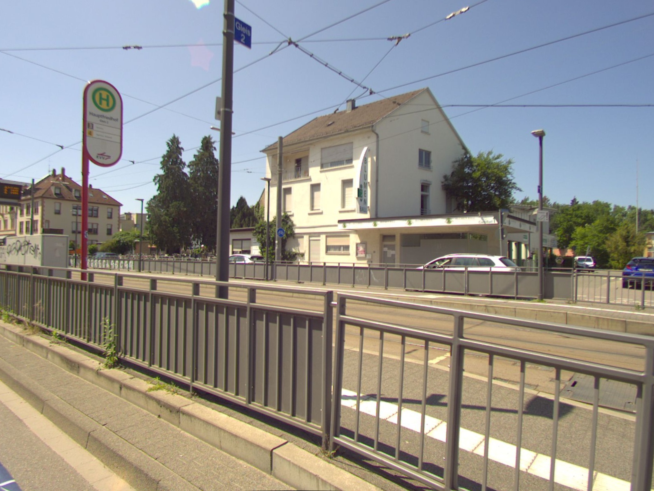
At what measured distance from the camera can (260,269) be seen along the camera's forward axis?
18941mm

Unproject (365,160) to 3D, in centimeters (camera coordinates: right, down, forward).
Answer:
(258, -568, 2820)

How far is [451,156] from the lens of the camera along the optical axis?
34.0 metres

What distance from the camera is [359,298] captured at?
12326 millimetres

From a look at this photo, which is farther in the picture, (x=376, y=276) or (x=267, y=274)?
(x=267, y=274)

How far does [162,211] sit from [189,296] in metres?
38.5

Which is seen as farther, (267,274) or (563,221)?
(563,221)

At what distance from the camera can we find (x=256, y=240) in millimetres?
34473

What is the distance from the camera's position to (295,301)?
13.4m

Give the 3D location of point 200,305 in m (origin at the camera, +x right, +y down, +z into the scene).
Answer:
(-3.69, 1.70, 11.65)

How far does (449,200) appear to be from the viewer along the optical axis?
33.9 m

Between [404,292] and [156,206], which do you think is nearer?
[404,292]

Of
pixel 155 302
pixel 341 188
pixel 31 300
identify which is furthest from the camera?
pixel 341 188

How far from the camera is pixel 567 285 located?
11.6 meters

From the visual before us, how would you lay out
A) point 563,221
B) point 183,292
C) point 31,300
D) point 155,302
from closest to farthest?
point 31,300 → point 155,302 → point 183,292 → point 563,221

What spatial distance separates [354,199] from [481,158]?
12.3 meters

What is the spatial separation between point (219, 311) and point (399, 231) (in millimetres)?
18196

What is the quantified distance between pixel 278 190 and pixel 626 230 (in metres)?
54.1

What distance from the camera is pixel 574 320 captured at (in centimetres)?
909

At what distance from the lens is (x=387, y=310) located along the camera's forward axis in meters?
11.3

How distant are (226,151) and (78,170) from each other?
3078 millimetres

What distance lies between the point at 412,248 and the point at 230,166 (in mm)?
23863

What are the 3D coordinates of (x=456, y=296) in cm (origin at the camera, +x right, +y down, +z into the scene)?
(402, 154, 1309)
